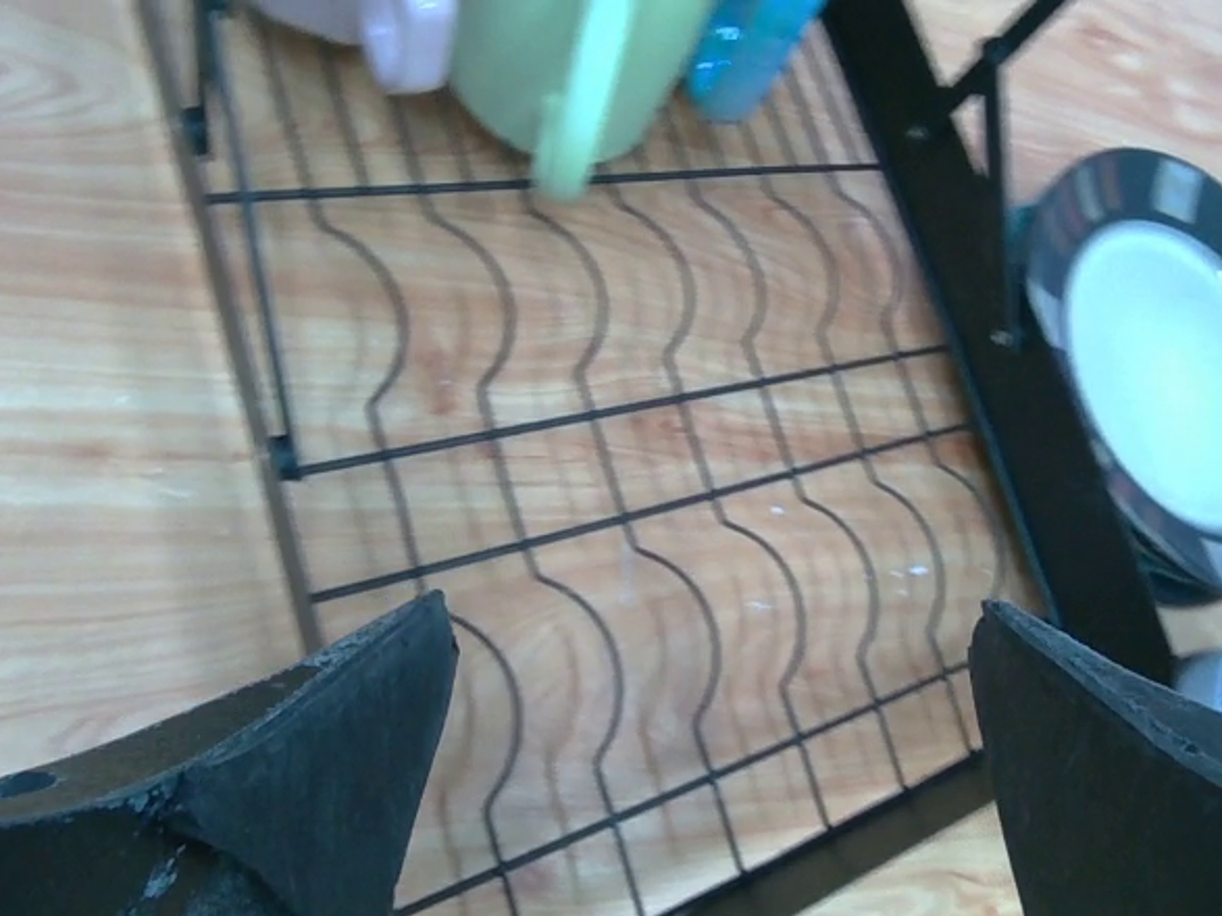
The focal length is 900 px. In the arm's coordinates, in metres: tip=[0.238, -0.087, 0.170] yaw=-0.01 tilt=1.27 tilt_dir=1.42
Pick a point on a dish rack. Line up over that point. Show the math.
Dish rack: pixel (669, 415)
Spot straight below the gripper: (497, 715)
Gap right in the picture ≈ 0.055 m
Gap up in the picture ≈ 0.118 m
Picture right, in the arm's axes = (cos(yaw), sin(yaw)) = (cos(-0.01), sin(-0.01)) = (1.000, -0.010)
Picture up, in the arm's axes = (-sin(yaw), cos(yaw)) = (0.010, 1.000)
Move = gap right * picture right + gap up * picture up = 0.055 * (1.000, -0.010) + 0.118 * (0.010, 1.000) = (0.056, 0.117) m
Goal = tip + move = (0.238, -0.087) + (0.056, 0.117) = (0.294, 0.030) m
Length of the move = sqrt(0.056^2 + 0.117^2) = 0.130 m
Lined up before moving (within 0.02 m)? 0.130 >= 0.02, so no
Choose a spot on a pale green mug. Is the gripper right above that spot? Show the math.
Pale green mug: pixel (565, 63)
Spot straight below the gripper: (497, 715)
Gap right in the picture ≈ -0.014 m, after correcting for the viewing angle (in raw pixels, the point is right of the landing spot)
Gap up in the picture ≈ 0.195 m
Picture right, in the arm's axes = (cos(yaw), sin(yaw)) = (cos(-0.01), sin(-0.01)) = (1.000, -0.010)
Picture up, in the arm's axes = (-sin(yaw), cos(yaw)) = (0.010, 1.000)
Move = gap right * picture right + gap up * picture up = -0.014 * (1.000, -0.010) + 0.195 * (0.010, 1.000) = (-0.012, 0.195) m
Goal = tip + move = (0.238, -0.087) + (-0.012, 0.195) = (0.226, 0.108) m
Length of the move = sqrt((-0.012)^2 + 0.195^2) = 0.195 m
Lined up (within 0.02 m)? 0.195 >= 0.02, so no
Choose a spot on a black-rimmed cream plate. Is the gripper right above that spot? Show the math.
Black-rimmed cream plate: pixel (1173, 300)
Spot straight below the gripper: (497, 715)
Gap right in the picture ≈ 0.303 m
Gap up in the picture ≈ 0.216 m
Picture right, in the arm's axes = (cos(yaw), sin(yaw)) = (cos(-0.01), sin(-0.01)) = (1.000, -0.010)
Picture up, in the arm's axes = (-sin(yaw), cos(yaw)) = (0.010, 1.000)
Move = gap right * picture right + gap up * picture up = 0.303 * (1.000, -0.010) + 0.216 * (0.010, 1.000) = (0.305, 0.213) m
Goal = tip + move = (0.238, -0.087) + (0.305, 0.213) = (0.543, 0.126) m
Length of the move = sqrt(0.305^2 + 0.213^2) = 0.372 m
Lined up (within 0.02 m)? 0.372 >= 0.02, so no
